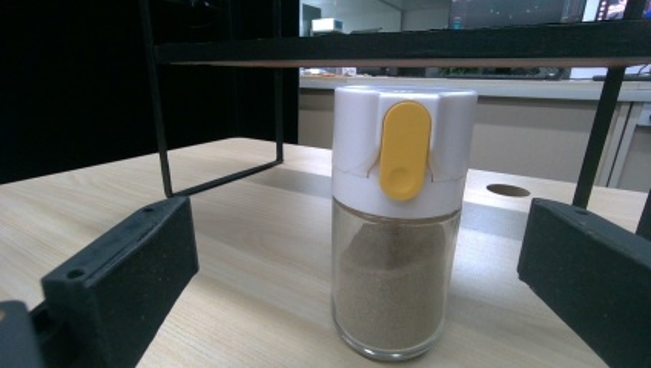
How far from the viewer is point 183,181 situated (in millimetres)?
508

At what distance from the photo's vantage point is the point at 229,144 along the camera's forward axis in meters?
0.767

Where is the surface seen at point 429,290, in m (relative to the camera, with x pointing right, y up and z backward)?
(0.058, -0.060, -0.186)

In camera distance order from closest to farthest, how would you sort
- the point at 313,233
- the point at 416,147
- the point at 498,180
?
the point at 416,147 < the point at 313,233 < the point at 498,180

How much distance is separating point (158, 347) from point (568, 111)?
1.766 m

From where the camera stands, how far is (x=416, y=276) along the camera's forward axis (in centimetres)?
18.0

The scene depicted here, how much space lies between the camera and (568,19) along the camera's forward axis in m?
1.660

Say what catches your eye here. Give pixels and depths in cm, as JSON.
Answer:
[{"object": "shaker", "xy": [399, 230], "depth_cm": 17.0}]

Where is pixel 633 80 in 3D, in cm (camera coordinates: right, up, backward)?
(134.5, 45.2, -144.9)

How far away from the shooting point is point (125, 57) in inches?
50.85

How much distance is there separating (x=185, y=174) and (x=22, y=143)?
2.964ft

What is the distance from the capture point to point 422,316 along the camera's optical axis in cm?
19.1

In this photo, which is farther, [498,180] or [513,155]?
[513,155]

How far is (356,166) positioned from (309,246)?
177 mm

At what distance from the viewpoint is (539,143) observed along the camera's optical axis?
5.067ft

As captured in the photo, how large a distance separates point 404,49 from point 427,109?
127 mm

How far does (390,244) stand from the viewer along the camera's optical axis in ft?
0.570

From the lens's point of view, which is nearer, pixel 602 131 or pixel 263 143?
pixel 602 131
